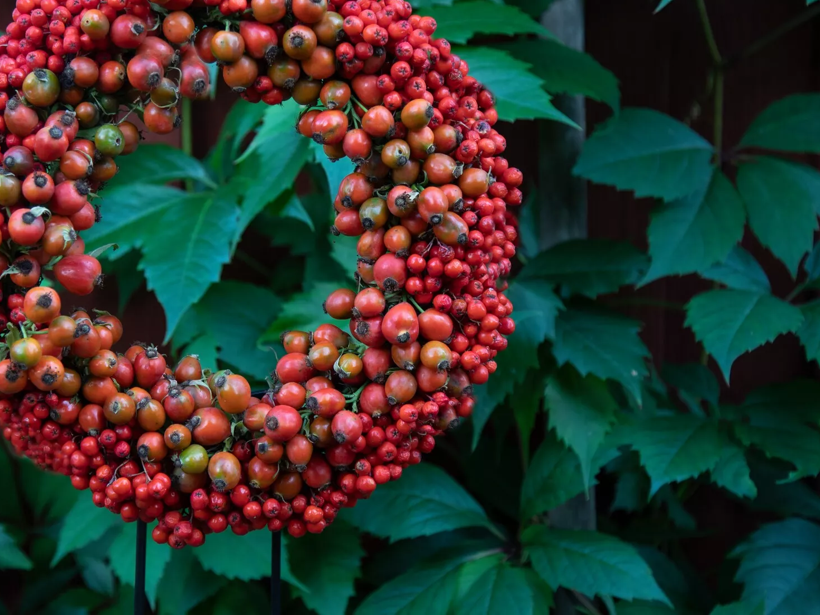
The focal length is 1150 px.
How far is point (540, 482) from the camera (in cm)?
66.1
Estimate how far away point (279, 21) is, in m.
0.48
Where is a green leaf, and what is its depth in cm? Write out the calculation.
Pixel: (418, 506)
Endpoints: (338, 515), (476, 501)
Size in the image = √((476 - 338)² + (515 - 501)²) = 139 px
Physical size ≈ 7.9 cm
Distance = focal length · physical size / size in the image = 1150 · 7.9 / 139 = 65.4 cm
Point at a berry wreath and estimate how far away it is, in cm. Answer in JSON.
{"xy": [71, 151], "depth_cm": 48.5}
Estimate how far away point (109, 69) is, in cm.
48.4
